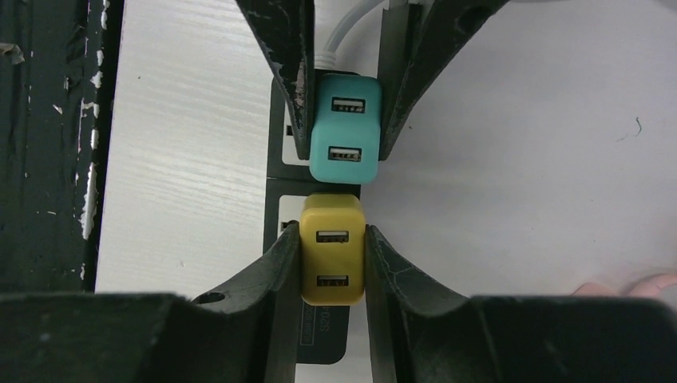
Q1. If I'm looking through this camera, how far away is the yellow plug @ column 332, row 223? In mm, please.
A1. About 133mm from the camera.

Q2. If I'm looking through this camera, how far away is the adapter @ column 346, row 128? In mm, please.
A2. About 127mm from the camera.

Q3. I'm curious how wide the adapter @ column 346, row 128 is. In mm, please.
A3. Just about 24mm.

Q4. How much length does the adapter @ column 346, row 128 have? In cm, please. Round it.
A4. Best guess, 4cm.

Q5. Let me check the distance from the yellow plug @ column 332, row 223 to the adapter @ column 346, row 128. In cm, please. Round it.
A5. Approximately 4cm.

